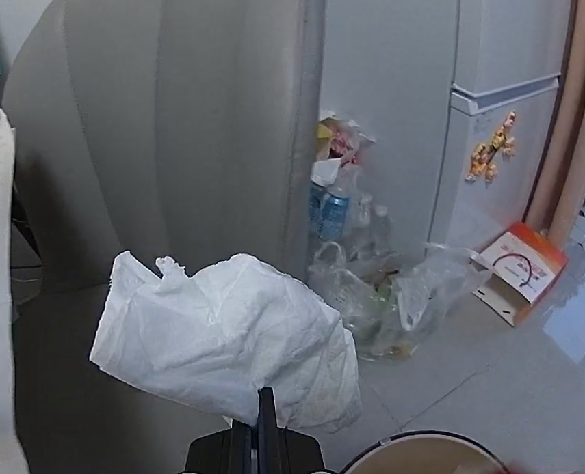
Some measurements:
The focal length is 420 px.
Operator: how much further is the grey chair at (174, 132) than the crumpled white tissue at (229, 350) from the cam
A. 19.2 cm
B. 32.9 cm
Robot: B.
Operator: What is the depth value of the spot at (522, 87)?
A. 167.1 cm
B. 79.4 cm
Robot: B.
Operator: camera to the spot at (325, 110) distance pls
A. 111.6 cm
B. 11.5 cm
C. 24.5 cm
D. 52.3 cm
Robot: A.
